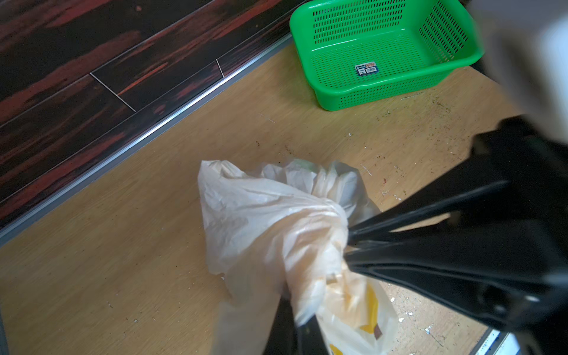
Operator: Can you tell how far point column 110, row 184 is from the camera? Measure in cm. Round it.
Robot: approximately 44 centimeters
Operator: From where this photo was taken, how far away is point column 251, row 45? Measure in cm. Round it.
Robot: approximately 53 centimeters
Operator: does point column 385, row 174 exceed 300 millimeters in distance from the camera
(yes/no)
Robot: yes
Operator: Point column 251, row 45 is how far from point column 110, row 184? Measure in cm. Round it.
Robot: approximately 46 centimeters
